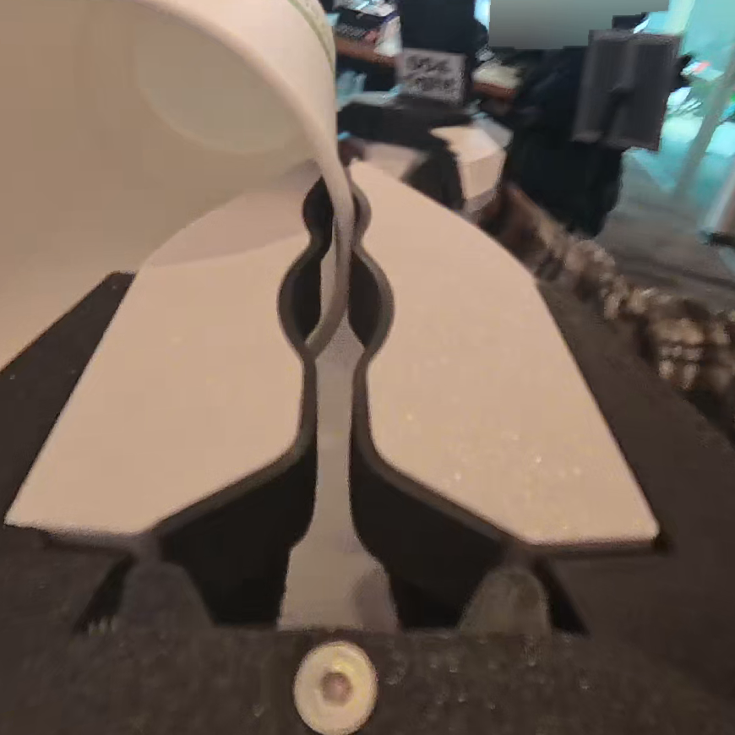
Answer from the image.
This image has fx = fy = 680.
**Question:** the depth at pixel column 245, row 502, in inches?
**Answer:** 2.8 inches

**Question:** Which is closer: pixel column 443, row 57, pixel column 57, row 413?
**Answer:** Pixel column 57, row 413

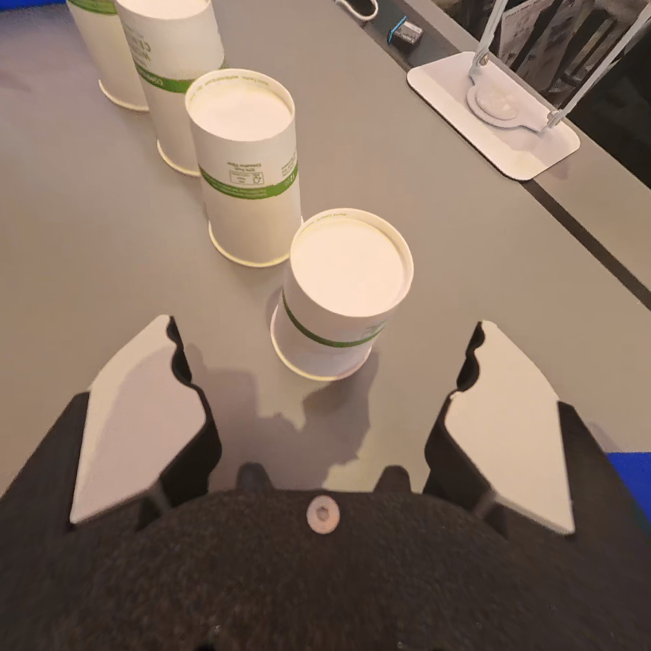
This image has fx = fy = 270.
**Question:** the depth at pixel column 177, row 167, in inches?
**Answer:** 10.7 inches

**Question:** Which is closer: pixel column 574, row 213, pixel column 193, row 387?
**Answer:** Pixel column 193, row 387

